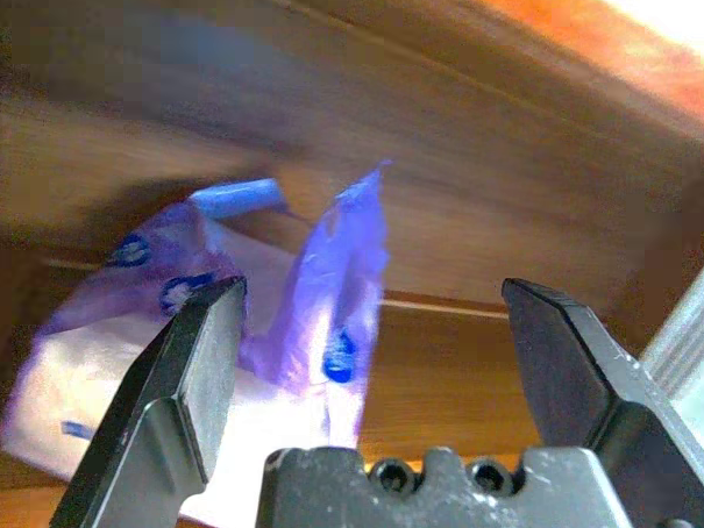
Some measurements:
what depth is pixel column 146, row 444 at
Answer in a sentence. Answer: Pixel column 146, row 444 sits about 6.7 cm away.
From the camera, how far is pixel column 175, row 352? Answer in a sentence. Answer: The depth is 7.8 cm.
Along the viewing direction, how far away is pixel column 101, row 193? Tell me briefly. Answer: Somewhere near 23.9 cm.
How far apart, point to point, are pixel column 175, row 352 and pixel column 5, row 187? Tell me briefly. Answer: Straight line: 19.8 cm.
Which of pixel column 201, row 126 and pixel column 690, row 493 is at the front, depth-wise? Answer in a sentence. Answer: Pixel column 690, row 493 is in front.
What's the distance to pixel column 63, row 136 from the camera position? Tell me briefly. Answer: 22.3 cm or so.
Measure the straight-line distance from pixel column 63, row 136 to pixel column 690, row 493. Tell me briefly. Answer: About 26.5 cm.
